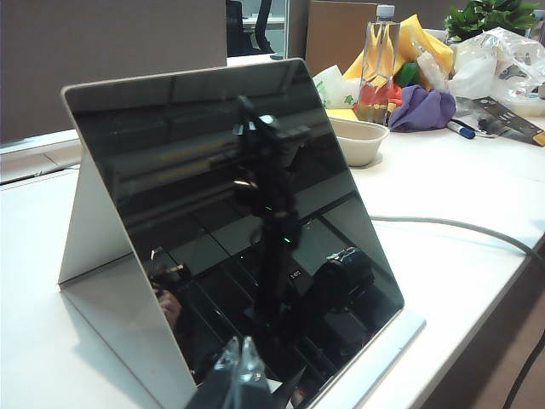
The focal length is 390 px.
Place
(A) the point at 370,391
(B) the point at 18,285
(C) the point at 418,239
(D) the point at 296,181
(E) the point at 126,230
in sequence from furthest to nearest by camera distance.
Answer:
1. (C) the point at 418,239
2. (B) the point at 18,285
3. (D) the point at 296,181
4. (A) the point at 370,391
5. (E) the point at 126,230

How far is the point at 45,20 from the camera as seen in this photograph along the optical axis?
0.603m

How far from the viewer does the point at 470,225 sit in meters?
0.468

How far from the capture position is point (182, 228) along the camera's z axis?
25.1 centimetres

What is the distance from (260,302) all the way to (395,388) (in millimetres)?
111

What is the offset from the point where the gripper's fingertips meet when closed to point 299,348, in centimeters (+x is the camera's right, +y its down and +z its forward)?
(2.3, 6.4, 18.2)

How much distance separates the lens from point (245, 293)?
0.268m

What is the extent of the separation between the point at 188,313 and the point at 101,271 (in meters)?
0.172

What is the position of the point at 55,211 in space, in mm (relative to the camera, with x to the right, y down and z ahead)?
(-273, 8, 474)

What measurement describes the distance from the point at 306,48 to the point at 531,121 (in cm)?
55.2

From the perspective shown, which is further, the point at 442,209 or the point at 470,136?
the point at 470,136

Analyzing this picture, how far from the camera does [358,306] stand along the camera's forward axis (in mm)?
314

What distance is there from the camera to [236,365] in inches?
3.41

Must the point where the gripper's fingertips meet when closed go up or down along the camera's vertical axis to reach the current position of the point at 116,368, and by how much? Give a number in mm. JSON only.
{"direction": "down", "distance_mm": 79}

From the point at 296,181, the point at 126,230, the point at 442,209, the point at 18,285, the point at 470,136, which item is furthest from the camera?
the point at 470,136

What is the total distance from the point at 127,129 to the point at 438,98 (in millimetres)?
712

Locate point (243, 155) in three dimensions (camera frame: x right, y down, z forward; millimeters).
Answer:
(-27, -37, 286)

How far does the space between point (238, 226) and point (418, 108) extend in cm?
64.2

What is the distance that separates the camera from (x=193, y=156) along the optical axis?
26.4cm

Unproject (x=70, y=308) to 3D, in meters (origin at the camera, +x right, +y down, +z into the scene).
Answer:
(-0.177, 0.088, 0.329)

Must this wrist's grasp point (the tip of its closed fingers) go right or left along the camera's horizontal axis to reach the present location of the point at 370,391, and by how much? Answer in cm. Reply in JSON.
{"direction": "right", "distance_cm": 7.1}

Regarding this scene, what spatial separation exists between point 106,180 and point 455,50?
0.924 meters

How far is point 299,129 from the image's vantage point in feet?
1.047

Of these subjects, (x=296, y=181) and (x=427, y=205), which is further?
(x=427, y=205)

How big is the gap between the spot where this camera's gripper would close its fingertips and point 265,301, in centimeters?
18.2

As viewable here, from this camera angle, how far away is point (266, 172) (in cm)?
29.5

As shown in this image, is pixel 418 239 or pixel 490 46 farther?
pixel 490 46
